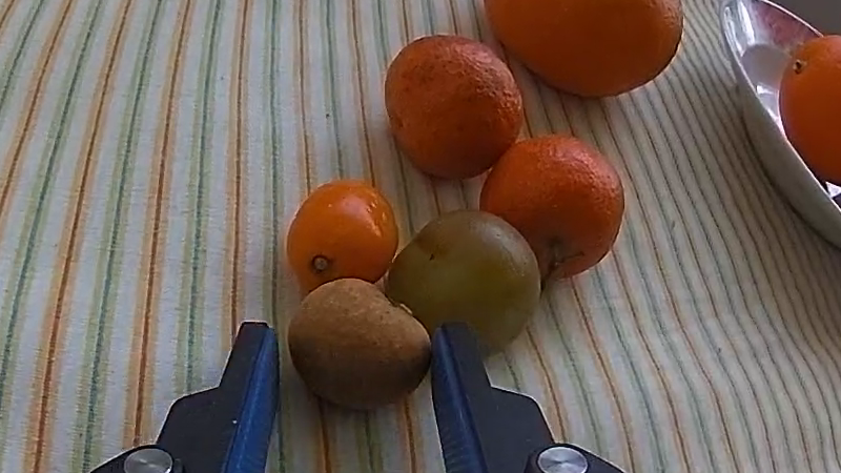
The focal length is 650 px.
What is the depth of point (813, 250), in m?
0.213
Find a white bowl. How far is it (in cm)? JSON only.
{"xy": [782, 167], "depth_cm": 20.6}
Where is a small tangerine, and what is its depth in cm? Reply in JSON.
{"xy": [343, 231], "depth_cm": 13.1}
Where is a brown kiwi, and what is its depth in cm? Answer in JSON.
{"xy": [357, 342], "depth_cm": 11.3}
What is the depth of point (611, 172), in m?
0.153
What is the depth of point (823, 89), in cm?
20.9
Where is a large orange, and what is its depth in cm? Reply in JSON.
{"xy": [582, 2], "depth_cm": 18.0}
